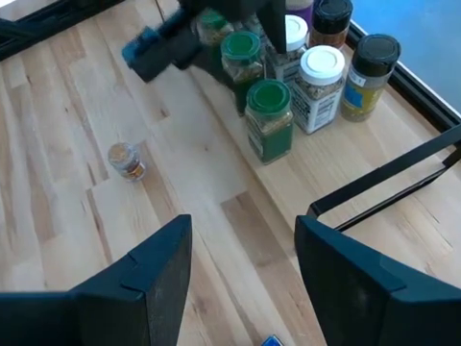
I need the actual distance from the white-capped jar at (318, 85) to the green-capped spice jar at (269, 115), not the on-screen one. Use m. Roughly 0.065 m.
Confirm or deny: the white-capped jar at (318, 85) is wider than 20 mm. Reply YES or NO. YES.
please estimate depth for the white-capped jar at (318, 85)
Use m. Roughly 0.324 m.
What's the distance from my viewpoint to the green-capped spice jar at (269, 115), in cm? Roughly 31.2 cm.
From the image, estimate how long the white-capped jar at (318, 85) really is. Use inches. Roughly 4.2 in.
